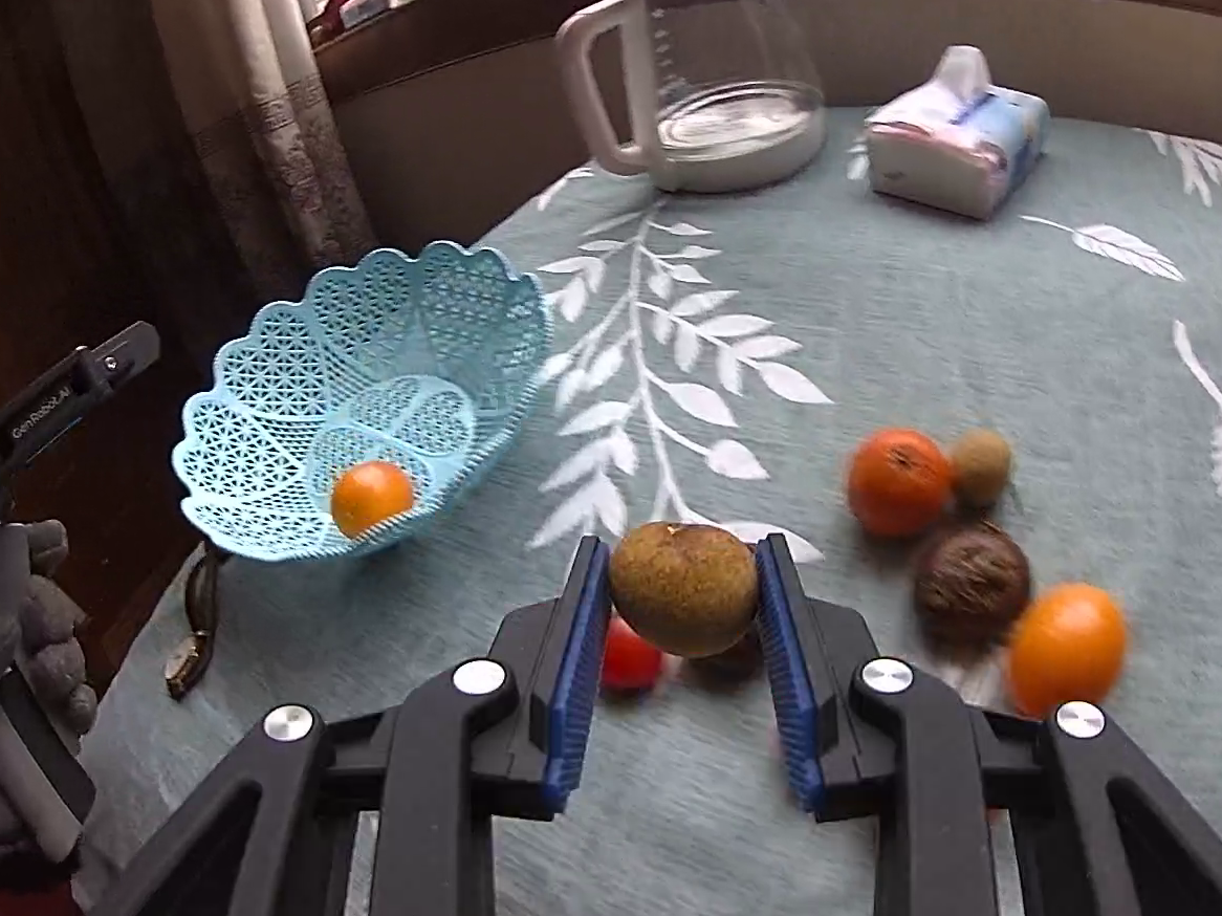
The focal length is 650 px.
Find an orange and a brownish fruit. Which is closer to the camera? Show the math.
Orange: at (1069, 637), depth ≈ 15.1 cm
Brownish fruit: at (685, 585), depth ≈ 10.7 cm
Comparison: 10.7 < 15.1
Answer: brownish fruit
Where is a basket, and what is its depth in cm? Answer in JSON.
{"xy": [412, 363], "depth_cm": 36.6}
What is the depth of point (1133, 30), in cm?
42.0
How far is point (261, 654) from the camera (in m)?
0.238
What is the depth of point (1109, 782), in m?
0.050
